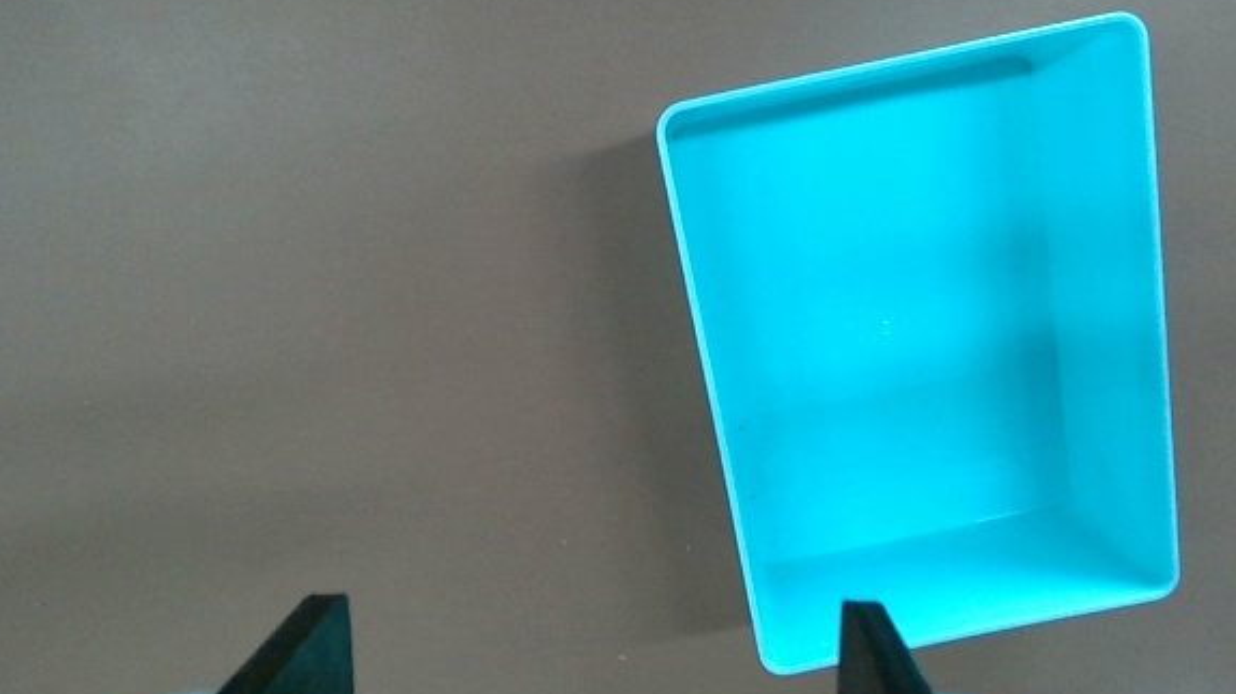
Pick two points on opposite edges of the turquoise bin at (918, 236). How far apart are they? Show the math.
Physical size ≈ 25.7 cm
Opposite edges: (709, 392), (1161, 301)
Apparent size = √((1161 - 709)² + (392 - 301)²) = 461 px
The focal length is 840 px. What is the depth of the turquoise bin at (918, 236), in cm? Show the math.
Depth = focal length · physical size / apparent size = 840 · 25.7 / 461 = 46.8 cm
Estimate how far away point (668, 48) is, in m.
0.49
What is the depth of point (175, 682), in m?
0.57
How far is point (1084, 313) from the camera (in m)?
0.49
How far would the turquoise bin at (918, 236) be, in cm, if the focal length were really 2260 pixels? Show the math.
Depth = focal length · physical size / apparent size = 2260 · 25.7 / 461 = 126.0 cm
